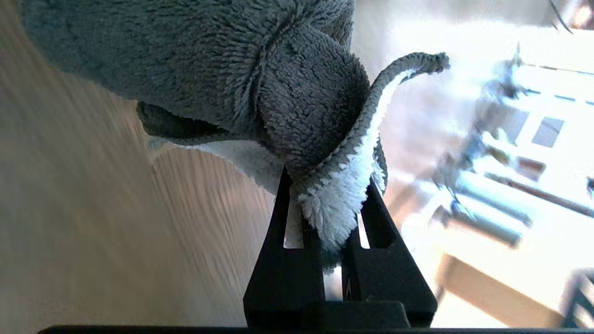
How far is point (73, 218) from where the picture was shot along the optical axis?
22.8cm

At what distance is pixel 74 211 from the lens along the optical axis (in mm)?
226

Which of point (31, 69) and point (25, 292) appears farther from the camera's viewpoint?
point (25, 292)

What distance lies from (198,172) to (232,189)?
53mm

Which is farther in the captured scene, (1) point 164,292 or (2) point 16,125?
(1) point 164,292

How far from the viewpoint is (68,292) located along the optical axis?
9.76 inches

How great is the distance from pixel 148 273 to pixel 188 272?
0.050 metres

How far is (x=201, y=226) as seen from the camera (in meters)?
0.332

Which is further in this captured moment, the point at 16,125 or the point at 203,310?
the point at 203,310

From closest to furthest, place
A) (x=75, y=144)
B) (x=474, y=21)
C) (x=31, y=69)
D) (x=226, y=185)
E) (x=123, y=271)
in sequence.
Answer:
(x=31, y=69) → (x=75, y=144) → (x=123, y=271) → (x=226, y=185) → (x=474, y=21)

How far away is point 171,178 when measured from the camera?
281 millimetres

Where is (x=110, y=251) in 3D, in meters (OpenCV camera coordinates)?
(-0.160, 0.068, 0.262)

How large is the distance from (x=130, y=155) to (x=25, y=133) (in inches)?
2.64

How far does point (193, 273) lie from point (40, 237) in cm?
16.6

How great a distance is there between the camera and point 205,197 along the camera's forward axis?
1.059 feet

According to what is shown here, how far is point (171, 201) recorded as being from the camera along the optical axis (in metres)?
0.292

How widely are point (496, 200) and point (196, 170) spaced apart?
5.340 feet

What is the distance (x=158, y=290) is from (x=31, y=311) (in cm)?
11.0

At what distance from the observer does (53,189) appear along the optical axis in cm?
20.9

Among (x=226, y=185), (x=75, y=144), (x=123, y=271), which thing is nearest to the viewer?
(x=75, y=144)

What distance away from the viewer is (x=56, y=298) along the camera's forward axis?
24.2cm

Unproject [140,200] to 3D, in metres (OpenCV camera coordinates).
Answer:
(-0.136, 0.024, 0.266)

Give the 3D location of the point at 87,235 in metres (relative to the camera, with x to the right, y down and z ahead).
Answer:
(-0.166, 0.050, 0.241)
